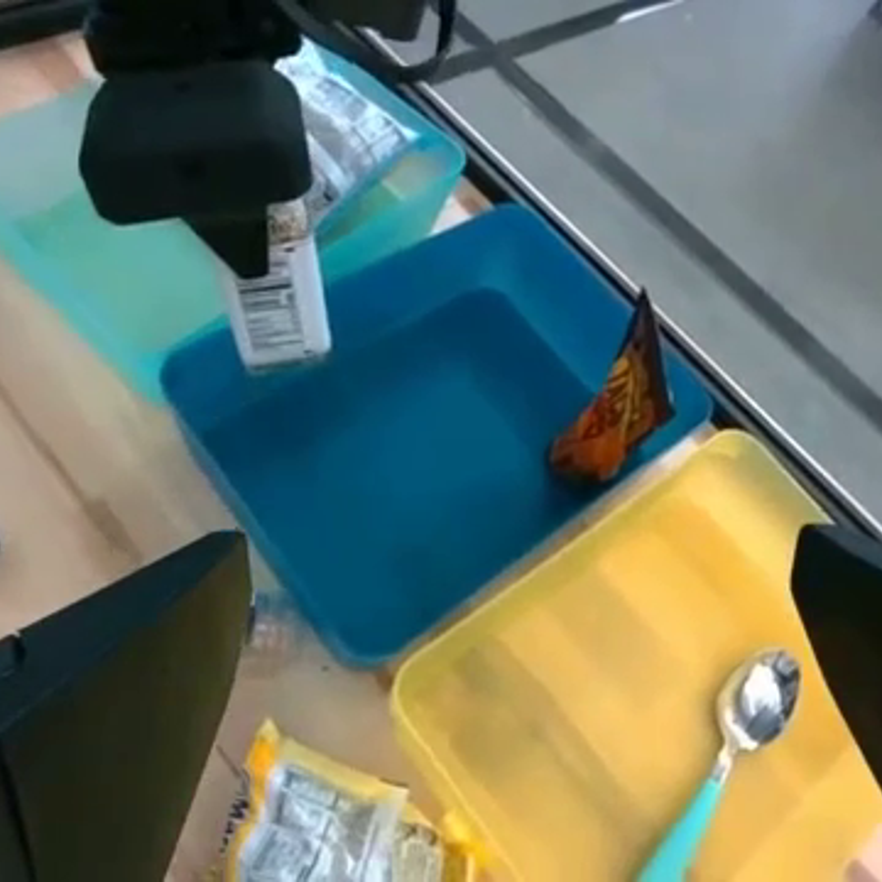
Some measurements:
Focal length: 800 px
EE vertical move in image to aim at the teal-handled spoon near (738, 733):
down
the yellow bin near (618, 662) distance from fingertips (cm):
35.5
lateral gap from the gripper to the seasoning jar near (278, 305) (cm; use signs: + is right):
-9.3
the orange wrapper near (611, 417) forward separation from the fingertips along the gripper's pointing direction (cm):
31.4
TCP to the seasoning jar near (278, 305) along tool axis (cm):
24.7
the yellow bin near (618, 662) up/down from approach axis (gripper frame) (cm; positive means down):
21.5
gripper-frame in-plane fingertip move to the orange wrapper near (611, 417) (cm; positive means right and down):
[6.7, 8.7]
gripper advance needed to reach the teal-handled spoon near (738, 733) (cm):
24.7
